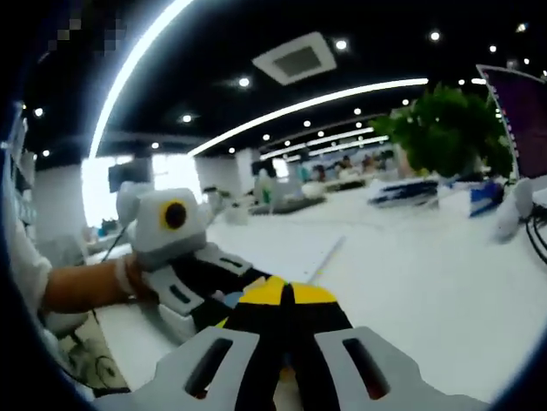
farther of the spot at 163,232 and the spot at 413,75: the spot at 413,75
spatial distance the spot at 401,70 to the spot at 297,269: 3.57 metres
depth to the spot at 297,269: 0.27 metres
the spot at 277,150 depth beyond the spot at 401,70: 3.75 metres
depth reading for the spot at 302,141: 5.43 metres
